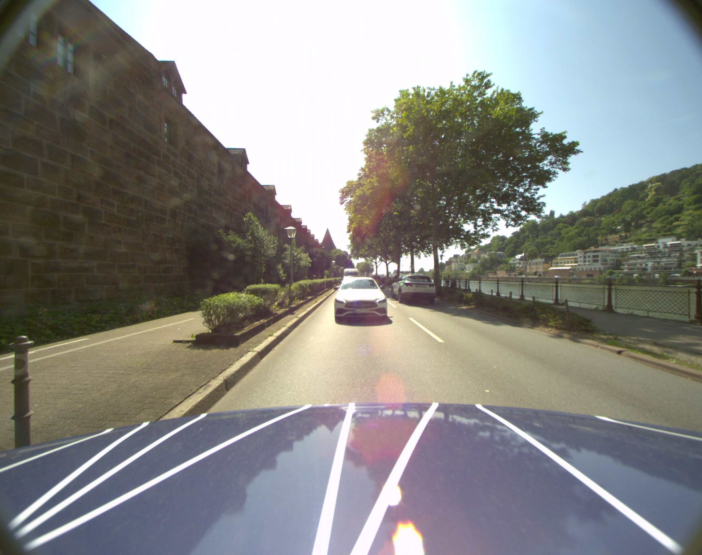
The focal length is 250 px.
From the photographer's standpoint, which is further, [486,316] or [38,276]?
[486,316]

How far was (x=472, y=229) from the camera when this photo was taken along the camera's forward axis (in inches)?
1232

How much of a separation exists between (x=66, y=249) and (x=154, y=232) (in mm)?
3162

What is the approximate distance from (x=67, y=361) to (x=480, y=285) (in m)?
21.6

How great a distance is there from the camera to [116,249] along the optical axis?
795cm

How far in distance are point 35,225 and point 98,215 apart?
1727 mm

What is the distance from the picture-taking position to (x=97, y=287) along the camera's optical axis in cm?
748

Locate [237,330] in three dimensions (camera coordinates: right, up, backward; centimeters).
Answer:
(-271, -118, -580)

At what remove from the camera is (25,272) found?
580 cm

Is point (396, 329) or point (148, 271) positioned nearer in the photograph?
point (396, 329)

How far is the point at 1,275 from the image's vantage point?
17.8 feet

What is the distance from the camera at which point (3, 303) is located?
5454 mm

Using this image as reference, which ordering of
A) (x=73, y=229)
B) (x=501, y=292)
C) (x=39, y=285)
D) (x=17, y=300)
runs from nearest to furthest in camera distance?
(x=17, y=300) → (x=39, y=285) → (x=73, y=229) → (x=501, y=292)

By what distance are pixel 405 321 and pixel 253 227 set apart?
10.9m

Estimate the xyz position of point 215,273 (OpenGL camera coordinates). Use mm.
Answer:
(-6685, 356, -12073)

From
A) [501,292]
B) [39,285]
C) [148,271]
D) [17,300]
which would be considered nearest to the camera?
[17,300]

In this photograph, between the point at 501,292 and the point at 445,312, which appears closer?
the point at 445,312

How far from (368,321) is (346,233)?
38.4 m

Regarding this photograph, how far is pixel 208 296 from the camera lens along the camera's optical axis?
425 inches

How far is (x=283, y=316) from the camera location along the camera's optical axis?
784 cm

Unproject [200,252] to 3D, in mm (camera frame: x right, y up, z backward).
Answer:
(-7105, 1271, -11523)

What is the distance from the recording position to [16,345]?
4.59 meters

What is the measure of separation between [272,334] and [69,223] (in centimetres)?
638
